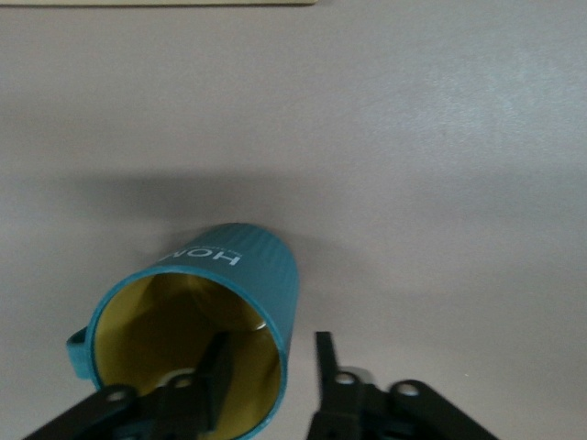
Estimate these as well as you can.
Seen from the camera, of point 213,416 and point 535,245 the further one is point 535,245.
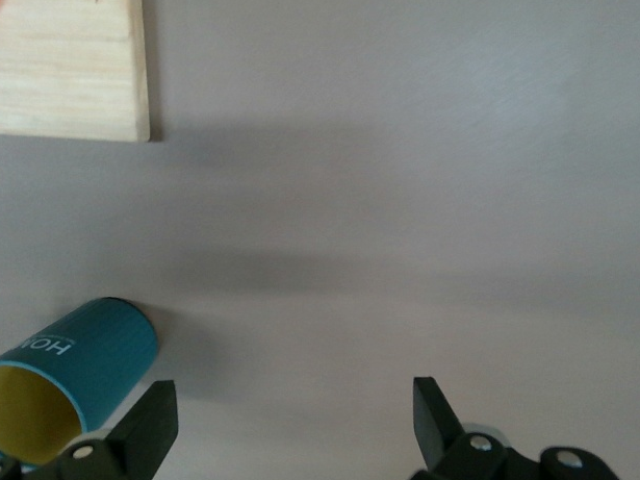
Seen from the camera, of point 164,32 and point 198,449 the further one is point 198,449.
